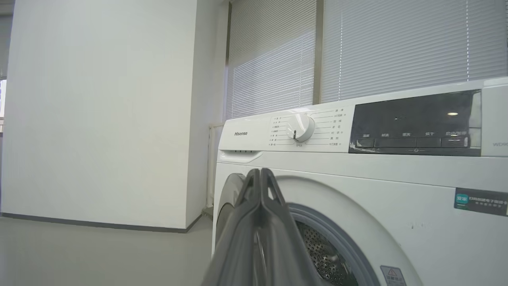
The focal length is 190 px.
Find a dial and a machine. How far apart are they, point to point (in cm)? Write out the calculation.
Dial: at (300, 124), depth: about 32.7 cm
Machine: at (387, 162), depth: about 25.2 cm
Difference in the image plane: about 11.1 cm
Depth difference = 32.7 - 25.2 = 7.5 cm
Distance = sqrt(difference in the image plane^2 + depth difference^2) = sqrt(11.1^2 + 7.5^2) = 13.4 cm
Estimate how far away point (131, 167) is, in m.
1.37
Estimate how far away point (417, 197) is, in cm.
22.7
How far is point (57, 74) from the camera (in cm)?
130.1
